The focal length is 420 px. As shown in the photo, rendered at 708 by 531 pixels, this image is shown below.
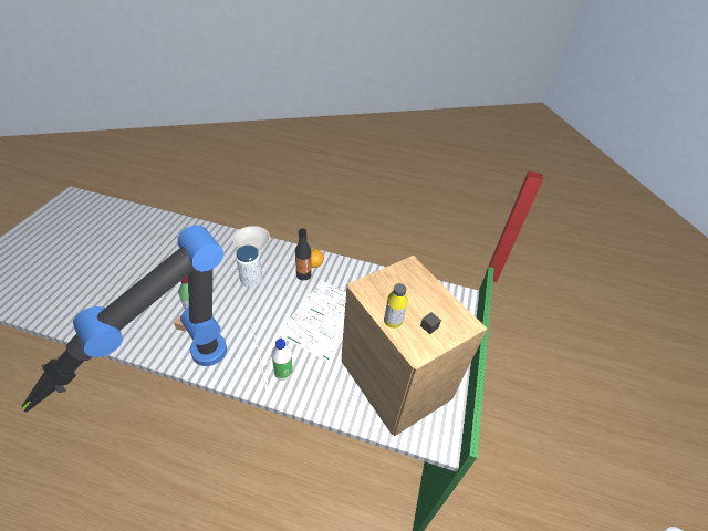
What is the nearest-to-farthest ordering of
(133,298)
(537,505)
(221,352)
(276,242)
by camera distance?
(133,298) < (221,352) < (276,242) < (537,505)

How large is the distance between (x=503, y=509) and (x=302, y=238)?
5.021ft

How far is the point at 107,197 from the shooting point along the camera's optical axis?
193.9cm

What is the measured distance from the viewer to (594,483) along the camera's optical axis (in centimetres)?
201.5

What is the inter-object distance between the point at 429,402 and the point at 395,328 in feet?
1.02

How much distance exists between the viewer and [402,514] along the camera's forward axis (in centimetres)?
187.2

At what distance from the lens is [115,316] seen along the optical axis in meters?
1.04

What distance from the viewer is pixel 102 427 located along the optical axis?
6.742 feet

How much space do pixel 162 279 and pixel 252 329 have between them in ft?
1.55

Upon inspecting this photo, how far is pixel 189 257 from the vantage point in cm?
107.7

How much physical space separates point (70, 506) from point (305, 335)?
4.445 ft

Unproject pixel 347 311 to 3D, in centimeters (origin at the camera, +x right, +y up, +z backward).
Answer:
(-1.7, -13.1, -120.4)

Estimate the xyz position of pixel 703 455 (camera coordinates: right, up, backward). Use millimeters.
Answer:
(1771, -963, -2146)

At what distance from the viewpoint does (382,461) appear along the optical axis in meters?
2.02

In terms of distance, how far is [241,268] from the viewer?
1542 millimetres

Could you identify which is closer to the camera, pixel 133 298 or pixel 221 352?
pixel 133 298

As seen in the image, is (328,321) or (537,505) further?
(537,505)

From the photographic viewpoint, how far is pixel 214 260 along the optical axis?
3.657ft

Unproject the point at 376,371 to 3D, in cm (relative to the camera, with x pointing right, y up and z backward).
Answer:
(6.3, -29.4, -117.8)

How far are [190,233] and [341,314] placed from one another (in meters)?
0.65

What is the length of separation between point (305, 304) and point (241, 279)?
0.26 meters

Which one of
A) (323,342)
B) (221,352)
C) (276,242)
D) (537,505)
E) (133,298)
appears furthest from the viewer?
(537,505)
